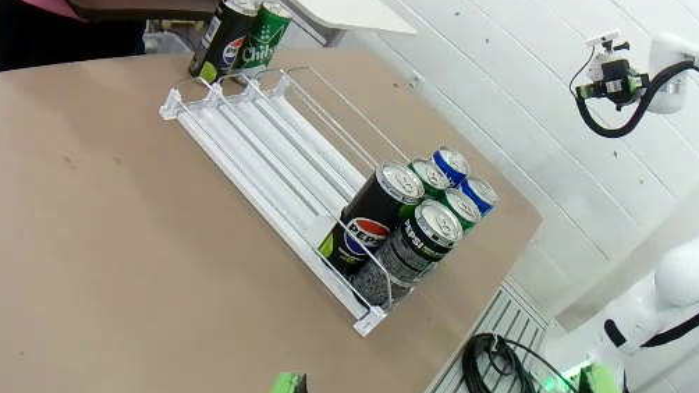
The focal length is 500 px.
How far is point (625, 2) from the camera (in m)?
1.560
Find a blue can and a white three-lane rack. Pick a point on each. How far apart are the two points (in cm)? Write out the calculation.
Blue can: at (447, 160), depth ~ 62.5 cm
White three-lane rack: at (275, 134), depth ~ 69.9 cm
Gap in the image plane ~ 23.6 cm
Depth gap = 69.9 - 62.5 = 7.4 cm
Straight-line distance = sqrt(gap in the image plane**2 + depth gap**2) = sqrt(23.6**2 + 7.4**2) = 24.7 cm
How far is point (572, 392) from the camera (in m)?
0.896
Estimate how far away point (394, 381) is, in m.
0.527
